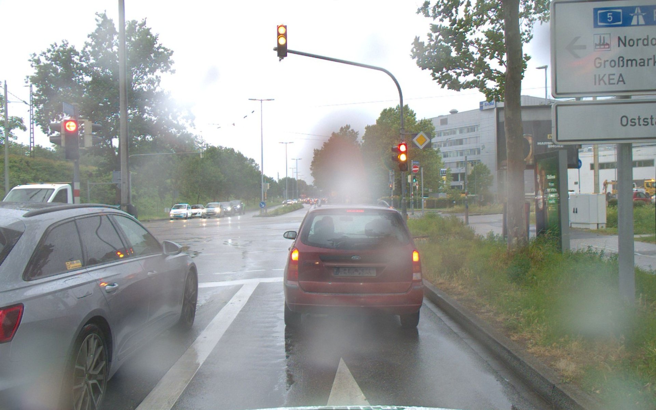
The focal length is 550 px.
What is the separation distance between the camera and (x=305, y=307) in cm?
600

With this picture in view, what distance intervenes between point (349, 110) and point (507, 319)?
10.9 metres

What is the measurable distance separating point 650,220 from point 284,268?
18624 millimetres

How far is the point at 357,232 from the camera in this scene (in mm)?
6126

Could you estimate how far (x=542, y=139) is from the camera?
277 inches

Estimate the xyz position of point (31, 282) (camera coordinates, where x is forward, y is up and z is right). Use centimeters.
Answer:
(314, -44, -172)

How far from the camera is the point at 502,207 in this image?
7.14 meters

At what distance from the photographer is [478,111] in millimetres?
7128

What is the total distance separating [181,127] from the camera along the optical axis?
65.2m

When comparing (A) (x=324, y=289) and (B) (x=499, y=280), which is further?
(B) (x=499, y=280)

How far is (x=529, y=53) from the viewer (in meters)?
6.92

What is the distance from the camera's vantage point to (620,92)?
674 centimetres

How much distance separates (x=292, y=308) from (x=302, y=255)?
78 cm

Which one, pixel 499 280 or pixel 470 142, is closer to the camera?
pixel 470 142

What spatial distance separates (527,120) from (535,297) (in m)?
2.16

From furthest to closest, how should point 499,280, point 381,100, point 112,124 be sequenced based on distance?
point 112,124, point 381,100, point 499,280

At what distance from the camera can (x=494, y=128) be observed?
706 cm

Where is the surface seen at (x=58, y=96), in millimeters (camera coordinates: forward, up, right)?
(58028, 10593, -28915)

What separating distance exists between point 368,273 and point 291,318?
961 mm

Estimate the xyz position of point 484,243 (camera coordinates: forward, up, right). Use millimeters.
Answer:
(13166, -950, 3604)

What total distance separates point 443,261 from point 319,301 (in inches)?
190

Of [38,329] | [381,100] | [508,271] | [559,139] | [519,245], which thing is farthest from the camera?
[381,100]

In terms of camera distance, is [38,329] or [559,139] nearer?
[38,329]
